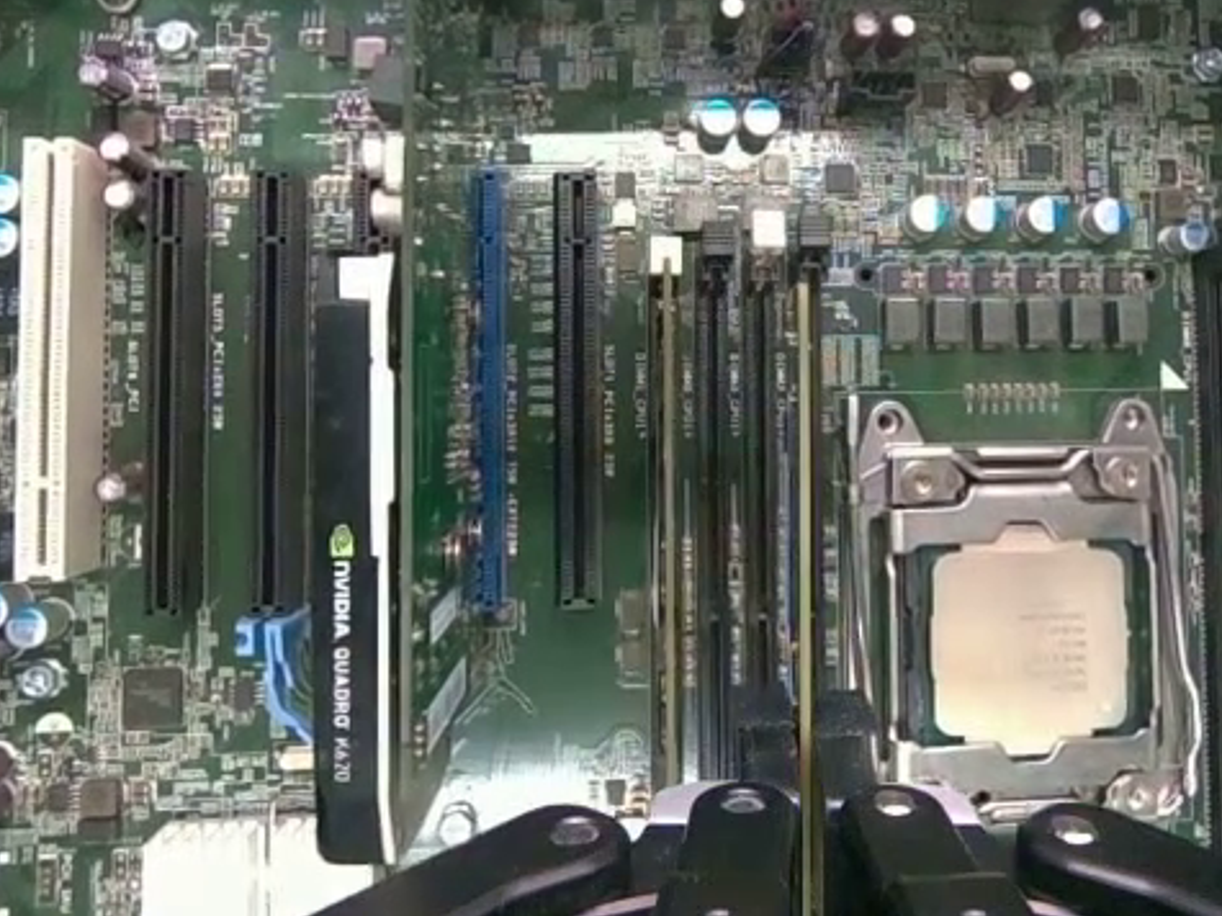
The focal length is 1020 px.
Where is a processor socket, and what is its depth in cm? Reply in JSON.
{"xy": [1027, 611], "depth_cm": 21.8}
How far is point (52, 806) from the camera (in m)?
0.203
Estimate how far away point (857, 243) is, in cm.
22.6
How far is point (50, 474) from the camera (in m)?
0.193
